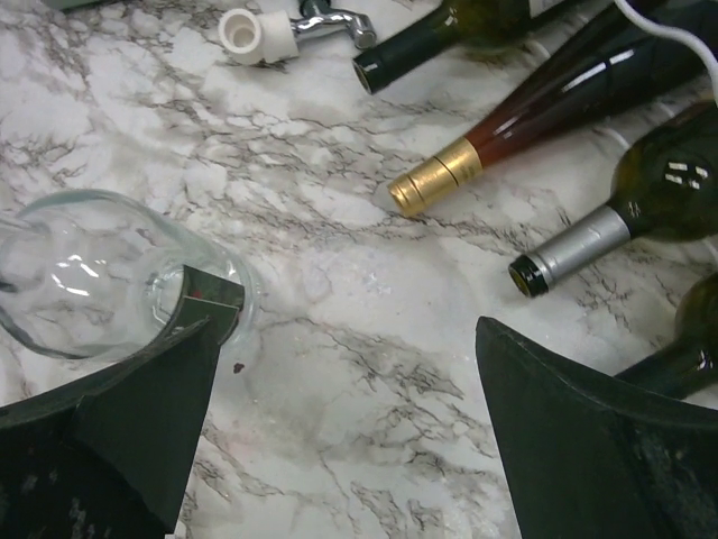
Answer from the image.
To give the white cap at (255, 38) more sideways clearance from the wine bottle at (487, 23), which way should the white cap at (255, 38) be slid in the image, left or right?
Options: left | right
left
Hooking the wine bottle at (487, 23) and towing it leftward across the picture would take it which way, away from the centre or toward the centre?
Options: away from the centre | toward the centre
toward the centre
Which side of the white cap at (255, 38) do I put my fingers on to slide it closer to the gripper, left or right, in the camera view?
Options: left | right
left
